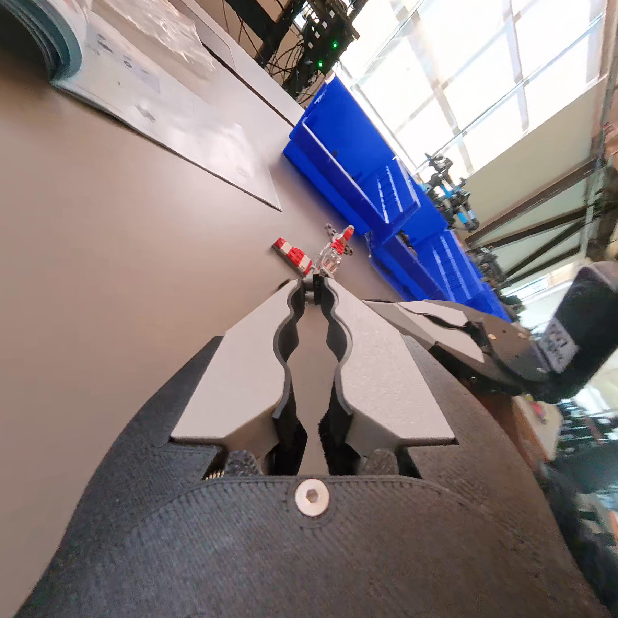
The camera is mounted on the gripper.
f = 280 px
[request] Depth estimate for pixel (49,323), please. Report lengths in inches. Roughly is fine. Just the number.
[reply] 5
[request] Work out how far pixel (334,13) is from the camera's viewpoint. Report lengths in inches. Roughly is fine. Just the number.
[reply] 45
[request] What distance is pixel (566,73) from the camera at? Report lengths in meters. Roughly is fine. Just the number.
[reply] 3.08
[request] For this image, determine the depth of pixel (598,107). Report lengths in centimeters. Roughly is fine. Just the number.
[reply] 352
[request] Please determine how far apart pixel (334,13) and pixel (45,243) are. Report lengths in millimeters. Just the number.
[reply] 1567
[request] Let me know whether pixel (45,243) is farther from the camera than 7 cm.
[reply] Yep
